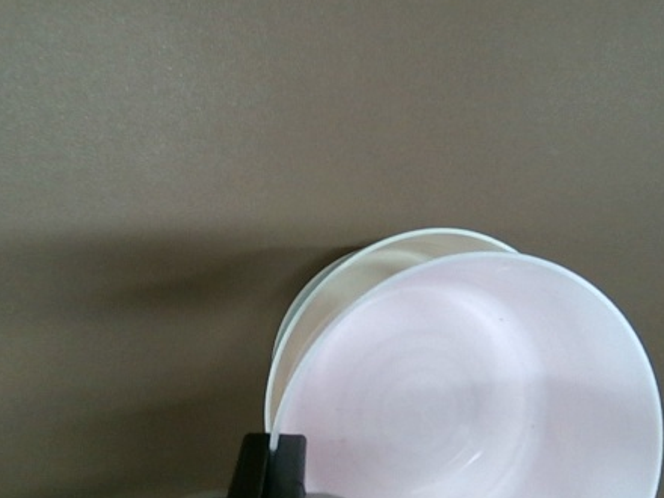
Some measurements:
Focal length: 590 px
The direct distance between the spot at pixel column 439, row 450 and the pink bowl at pixel column 485, row 408 works out to 2.2 centimetres.
The pink bowl at pixel column 485, row 408 is at a depth of 20.6 centimetres.
The scene depth at the spot at pixel column 495, row 77 is 24.4 centimetres.
Relative to the camera, the spot at pixel column 658, row 365 sits at a depth of 28.8 centimetres.
The depth of the spot at pixel column 439, row 450 is 20.7 centimetres.
The range from the camera to the spot at pixel column 39, row 227 is 19.9 centimetres.
In this image, the depth of the spot at pixel column 122, row 124 is roughly 20.3 centimetres.
